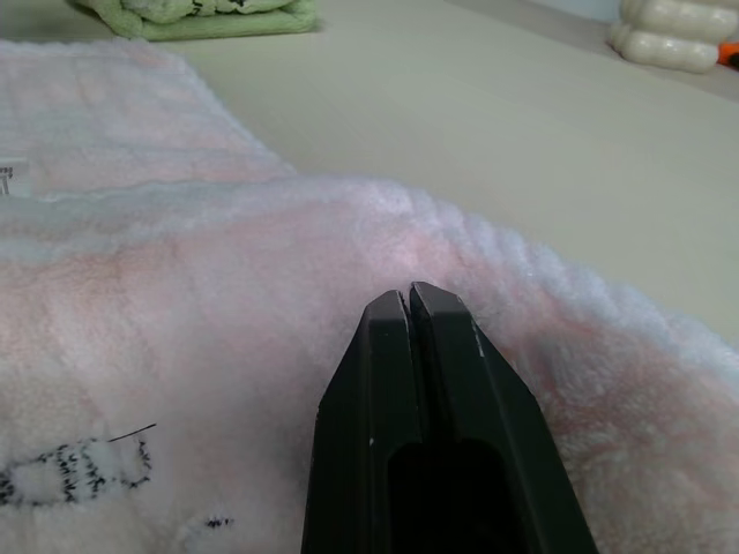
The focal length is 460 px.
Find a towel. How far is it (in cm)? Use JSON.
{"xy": [152, 20], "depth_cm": 27.7}
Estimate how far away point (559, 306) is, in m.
0.092
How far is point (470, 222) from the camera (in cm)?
11.5
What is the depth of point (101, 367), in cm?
8.5
